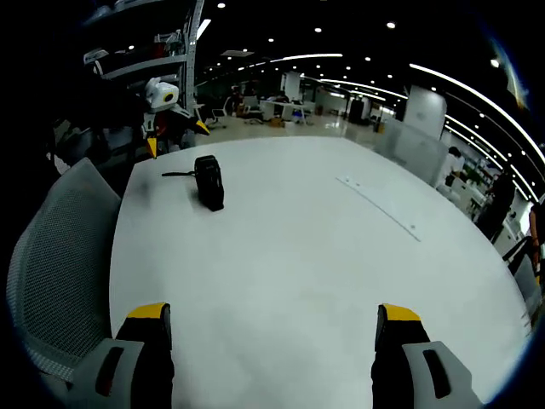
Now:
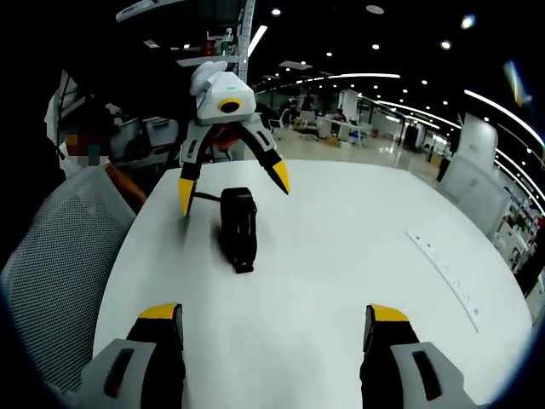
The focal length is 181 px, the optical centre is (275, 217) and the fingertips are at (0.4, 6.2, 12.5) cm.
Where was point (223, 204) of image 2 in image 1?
[197, 169]
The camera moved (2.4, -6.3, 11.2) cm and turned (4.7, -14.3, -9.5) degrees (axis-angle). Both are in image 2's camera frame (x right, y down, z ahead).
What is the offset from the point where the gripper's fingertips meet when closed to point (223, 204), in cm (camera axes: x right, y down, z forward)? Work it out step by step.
Same point in image 1: (197, 169)
Lens distortion: too large to triangulate
Estimated depth ≈ 22.6 cm
Right of the camera = (x - centre x) × depth / focal length = (223 - 275) × 22.6 / 181 = -6.5 cm
Down from the camera = (y - centre y) × depth / focal length = (204 - 217) × 22.6 / 181 = -1.6 cm
Offset = (right, down, depth) - fingertips = (-6.5, -1.6, 22.6) - (0.4, 6.2, 12.5) = (-6.9, -7.8, 10.1) cm
Between the fingers? no
